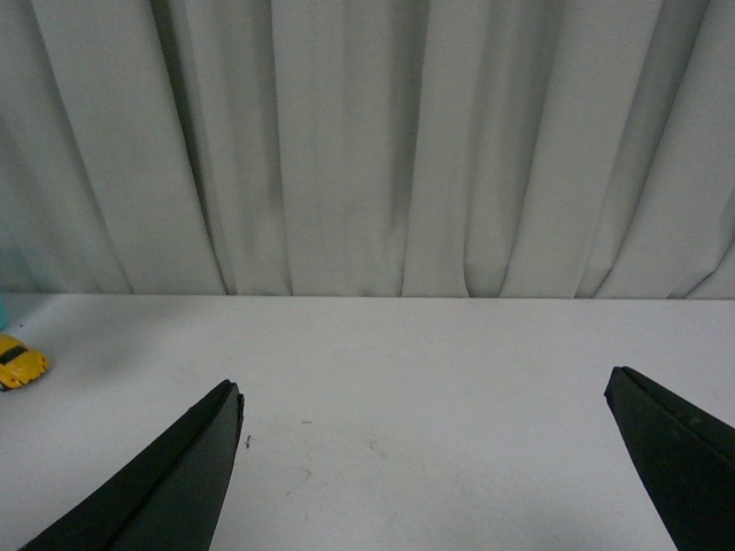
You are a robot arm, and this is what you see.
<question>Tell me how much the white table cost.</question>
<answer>Can't tell from the photo</answer>
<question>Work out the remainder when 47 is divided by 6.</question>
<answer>5</answer>
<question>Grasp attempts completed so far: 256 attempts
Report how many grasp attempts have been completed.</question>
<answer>256 grasp attempts have been completed.</answer>
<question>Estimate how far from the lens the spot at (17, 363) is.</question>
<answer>Around 45.7 centimeters</answer>
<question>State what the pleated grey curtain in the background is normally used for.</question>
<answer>Blocking light or giving privacy</answer>
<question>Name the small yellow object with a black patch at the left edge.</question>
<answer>A toy car</answer>
